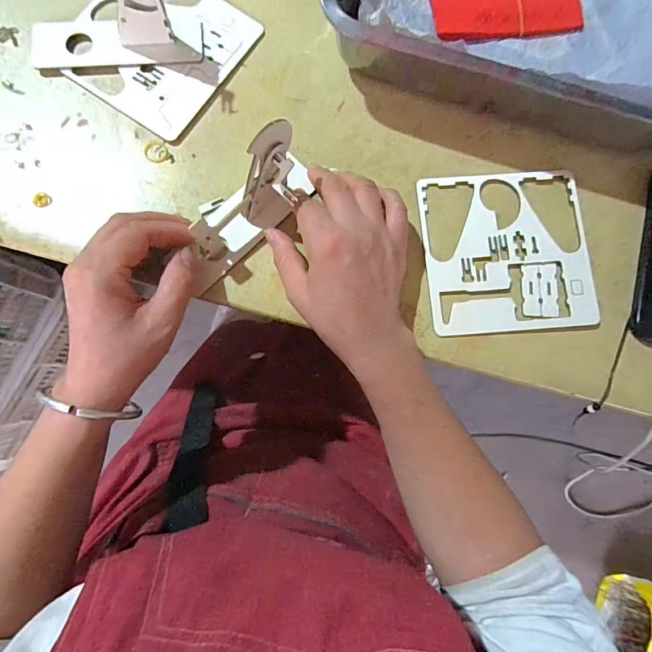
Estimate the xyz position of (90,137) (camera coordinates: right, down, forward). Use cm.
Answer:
(-20.6, -16.5, 34.6)

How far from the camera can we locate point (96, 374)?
0.263 m

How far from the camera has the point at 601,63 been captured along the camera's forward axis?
14.86 inches

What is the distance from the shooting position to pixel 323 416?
0.507m

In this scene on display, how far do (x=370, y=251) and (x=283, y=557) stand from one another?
0.213 metres

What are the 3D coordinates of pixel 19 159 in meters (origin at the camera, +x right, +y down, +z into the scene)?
(-0.264, -0.144, 0.339)

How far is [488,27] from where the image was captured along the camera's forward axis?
37.1 centimetres

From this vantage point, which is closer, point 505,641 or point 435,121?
point 505,641

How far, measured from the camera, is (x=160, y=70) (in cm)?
35.6

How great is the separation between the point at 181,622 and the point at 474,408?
1.029m

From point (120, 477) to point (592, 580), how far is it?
3.971ft

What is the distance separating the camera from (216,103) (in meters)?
0.357

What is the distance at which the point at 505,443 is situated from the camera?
3.914 ft

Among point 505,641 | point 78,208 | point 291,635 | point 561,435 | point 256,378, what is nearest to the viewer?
point 291,635

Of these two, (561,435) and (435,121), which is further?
(561,435)

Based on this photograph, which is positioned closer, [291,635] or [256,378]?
[291,635]

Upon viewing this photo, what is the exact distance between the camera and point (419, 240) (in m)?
0.349

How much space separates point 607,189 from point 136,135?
0.430m

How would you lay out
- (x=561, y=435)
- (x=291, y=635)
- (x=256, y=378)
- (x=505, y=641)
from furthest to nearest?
(x=561, y=435), (x=256, y=378), (x=505, y=641), (x=291, y=635)

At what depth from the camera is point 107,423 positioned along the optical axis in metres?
0.293

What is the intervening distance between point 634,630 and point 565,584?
1.059 meters

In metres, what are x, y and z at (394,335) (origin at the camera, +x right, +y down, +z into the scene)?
(0.051, 0.007, 0.295)

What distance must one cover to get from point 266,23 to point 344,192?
0.683 feet
